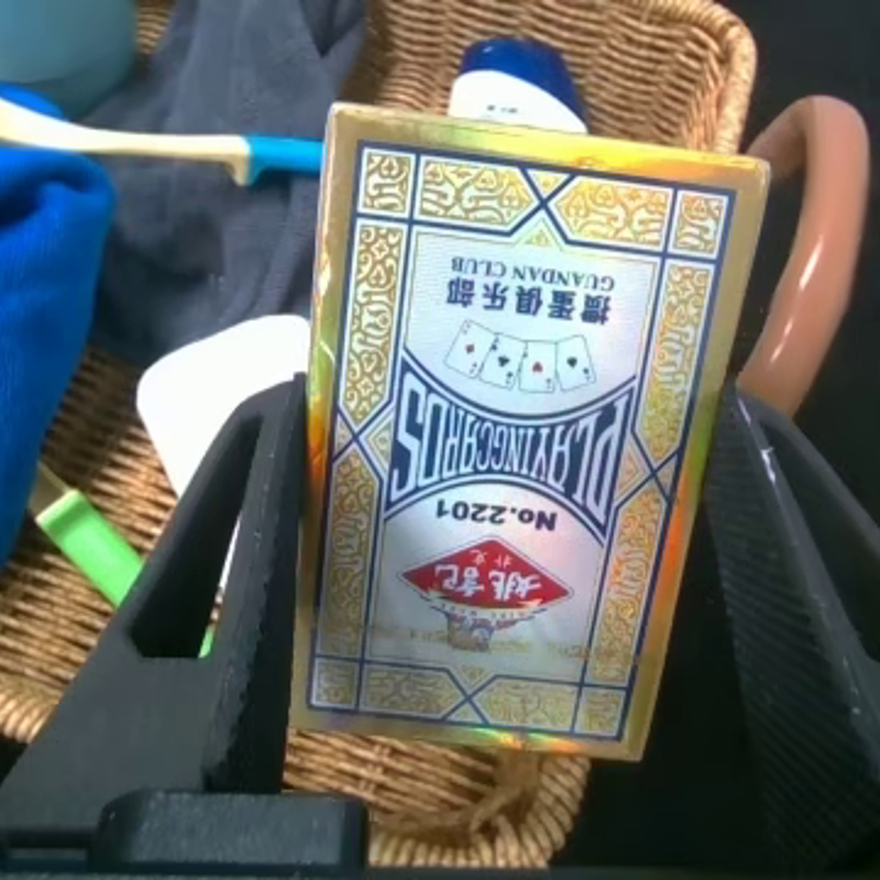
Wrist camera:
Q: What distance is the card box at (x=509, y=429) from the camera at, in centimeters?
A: Around 12.4 centimeters.
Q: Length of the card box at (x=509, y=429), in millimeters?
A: Around 100 millimeters.
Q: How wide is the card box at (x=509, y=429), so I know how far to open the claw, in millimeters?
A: Around 62 millimeters.
